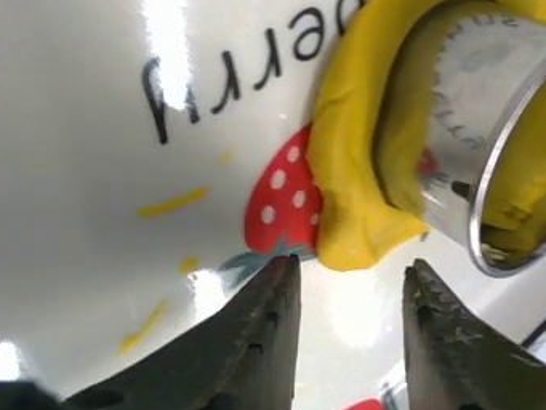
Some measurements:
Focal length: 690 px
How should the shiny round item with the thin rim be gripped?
Gently, by its side or rim.
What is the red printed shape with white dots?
It is a picture of a strawberry.
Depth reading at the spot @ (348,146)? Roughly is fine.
145 mm
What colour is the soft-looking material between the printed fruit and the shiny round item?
It is yellow.
